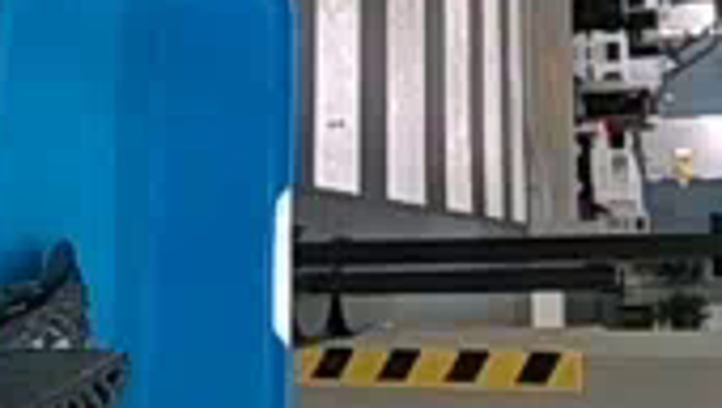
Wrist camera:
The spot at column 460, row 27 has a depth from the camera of 4.6 meters.
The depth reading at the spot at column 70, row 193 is 0.5 meters.
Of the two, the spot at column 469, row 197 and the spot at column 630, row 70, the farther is the spot at column 630, row 70.
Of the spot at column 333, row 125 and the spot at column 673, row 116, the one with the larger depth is the spot at column 673, row 116.
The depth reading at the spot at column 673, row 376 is 2.3 meters.
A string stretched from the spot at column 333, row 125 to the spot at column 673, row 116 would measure 6.2 meters.
